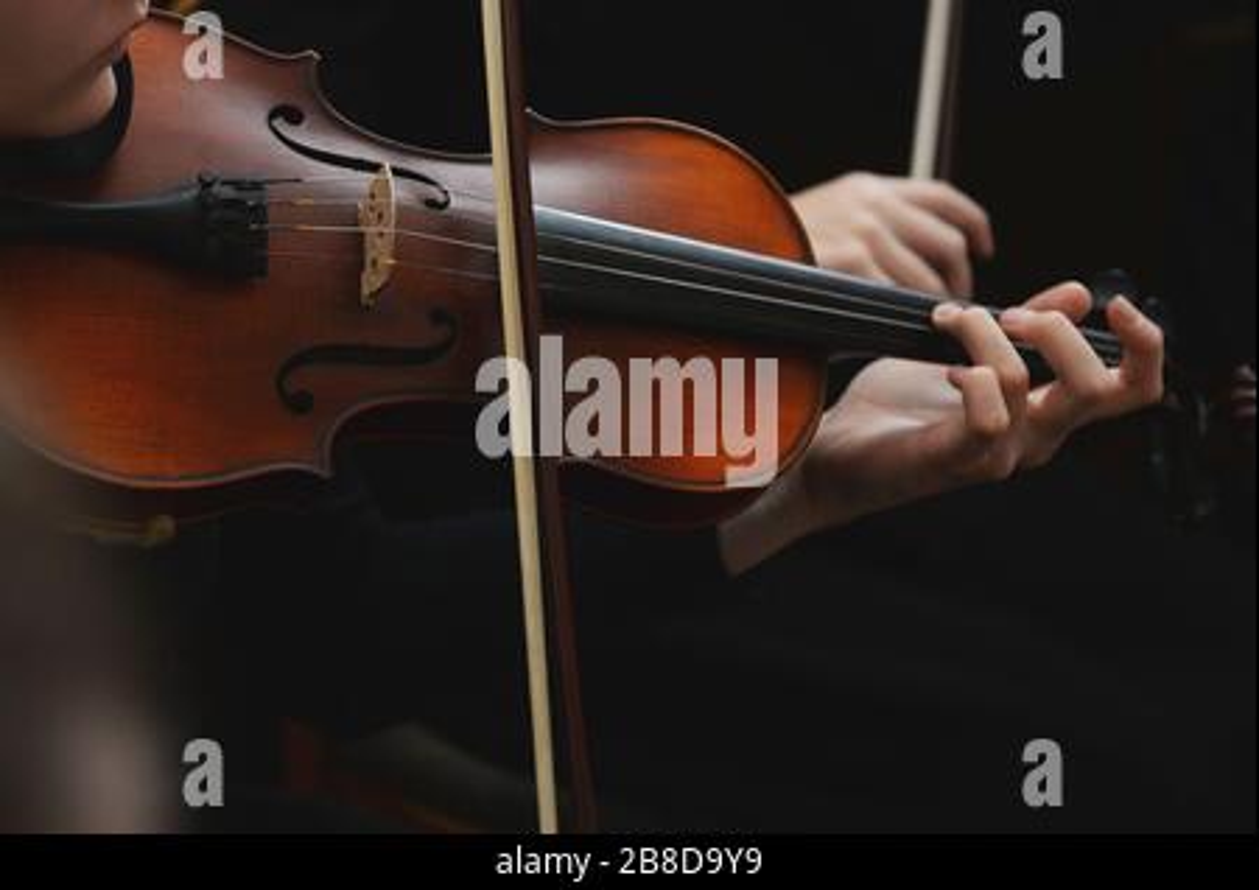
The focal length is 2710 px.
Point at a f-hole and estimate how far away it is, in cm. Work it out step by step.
Position in the image: (348, 160)
Opposite edges: (267, 121), (451, 200)
Size in the image = sqrt((451 - 267)**2 + (200 - 121)**2) = 200 px
Physical size ~ 6.4 cm
Distance = focal length * physical size / size in the image = 2710 * 6.4 / 200 = 86.7 cm
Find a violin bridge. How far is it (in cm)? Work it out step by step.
Position in the image: (379, 236)
Opposite edges: (373, 306), (384, 166)
Size in the image = sqrt((384 - 373)**2 + (306 - 166)**2) = 140 px
Physical size ~ 4.4 cm
Distance = focal length * physical size / size in the image = 2710 * 4.4 / 140 = 85.2 cm
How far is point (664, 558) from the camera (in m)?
1.050
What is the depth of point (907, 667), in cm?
124.6
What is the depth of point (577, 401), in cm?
88.8
